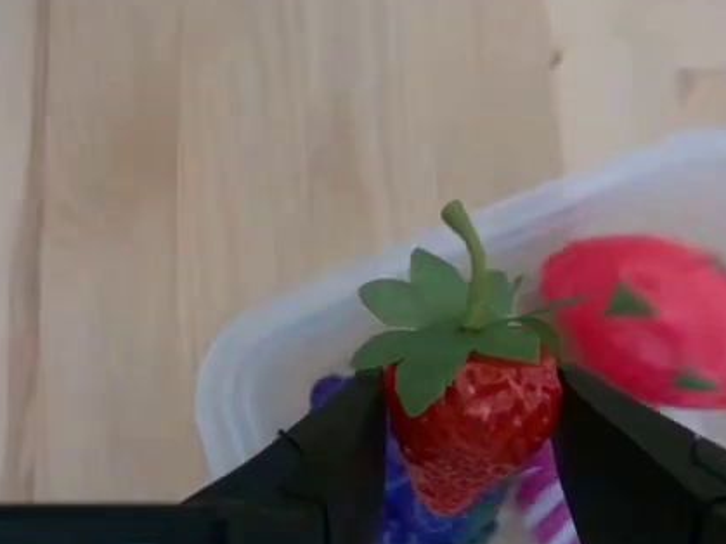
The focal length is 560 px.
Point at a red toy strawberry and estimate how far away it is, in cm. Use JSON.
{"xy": [466, 361], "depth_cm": 8.6}
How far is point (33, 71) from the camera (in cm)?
19.9
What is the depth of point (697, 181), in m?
0.21
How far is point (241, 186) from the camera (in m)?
0.20
